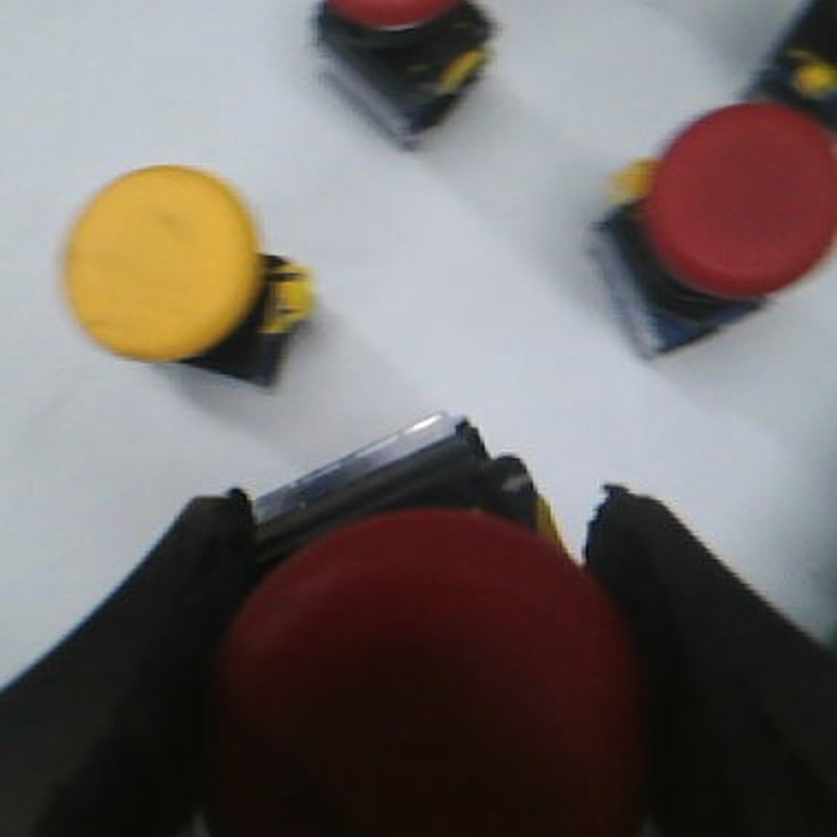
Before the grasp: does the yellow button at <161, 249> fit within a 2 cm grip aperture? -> no
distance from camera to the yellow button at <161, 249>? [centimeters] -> Looks like 20.4 cm.
